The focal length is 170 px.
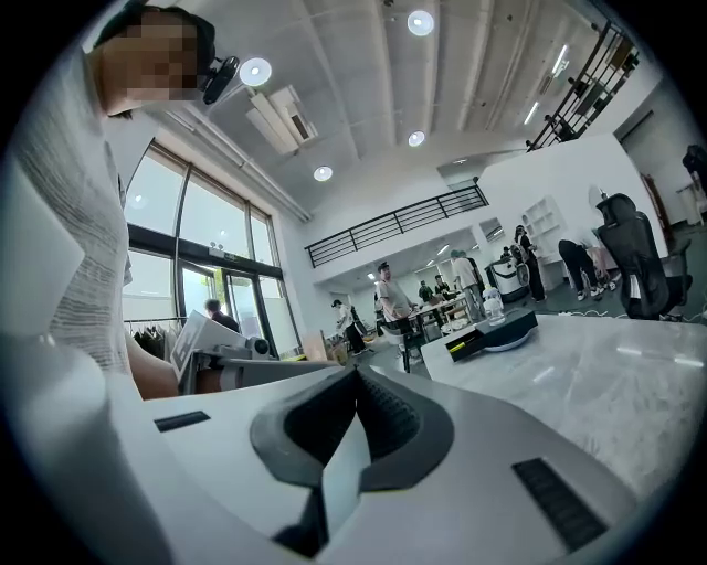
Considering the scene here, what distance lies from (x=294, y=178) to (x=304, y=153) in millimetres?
924

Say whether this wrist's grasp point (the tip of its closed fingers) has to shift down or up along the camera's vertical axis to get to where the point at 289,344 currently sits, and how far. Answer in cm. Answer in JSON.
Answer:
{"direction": "down", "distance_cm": 138.8}

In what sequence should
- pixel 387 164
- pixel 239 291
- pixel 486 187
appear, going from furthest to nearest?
pixel 387 164 → pixel 486 187 → pixel 239 291

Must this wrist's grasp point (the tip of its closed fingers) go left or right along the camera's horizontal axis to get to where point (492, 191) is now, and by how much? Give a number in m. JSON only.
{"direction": "right", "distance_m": 3.867}

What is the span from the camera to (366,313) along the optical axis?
6566mm

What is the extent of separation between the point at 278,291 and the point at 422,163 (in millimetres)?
5958

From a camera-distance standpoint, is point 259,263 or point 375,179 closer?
point 259,263

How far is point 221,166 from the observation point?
241.7 centimetres

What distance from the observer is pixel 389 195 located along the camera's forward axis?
488.1 centimetres

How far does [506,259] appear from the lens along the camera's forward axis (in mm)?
3254

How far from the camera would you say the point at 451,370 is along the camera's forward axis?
57.8 cm

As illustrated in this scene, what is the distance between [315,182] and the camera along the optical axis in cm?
525.7

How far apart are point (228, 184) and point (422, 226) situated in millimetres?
5145

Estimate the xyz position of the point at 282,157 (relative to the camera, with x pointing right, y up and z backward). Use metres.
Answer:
(-2.102, 3.574, -3.802)

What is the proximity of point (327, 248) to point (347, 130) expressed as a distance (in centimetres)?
357.2

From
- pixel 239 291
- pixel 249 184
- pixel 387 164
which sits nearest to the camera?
pixel 239 291

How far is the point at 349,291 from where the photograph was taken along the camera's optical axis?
676.5cm

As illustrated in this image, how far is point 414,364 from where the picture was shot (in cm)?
244.5

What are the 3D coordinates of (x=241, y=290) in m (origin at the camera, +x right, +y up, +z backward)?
(-2.166, -0.136, -2.760)

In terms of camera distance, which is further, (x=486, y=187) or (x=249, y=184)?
(x=486, y=187)

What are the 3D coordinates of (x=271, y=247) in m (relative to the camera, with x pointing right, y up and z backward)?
(-2.297, 0.964, -4.131)

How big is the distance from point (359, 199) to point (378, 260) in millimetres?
2149

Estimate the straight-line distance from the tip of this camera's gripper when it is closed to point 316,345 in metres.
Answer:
3.560

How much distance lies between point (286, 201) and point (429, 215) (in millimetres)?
4269

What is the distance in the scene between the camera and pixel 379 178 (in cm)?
495.4

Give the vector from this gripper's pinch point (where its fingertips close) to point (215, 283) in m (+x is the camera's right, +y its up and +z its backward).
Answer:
(-2.356, 0.062, -2.201)

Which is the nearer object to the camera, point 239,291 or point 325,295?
point 239,291
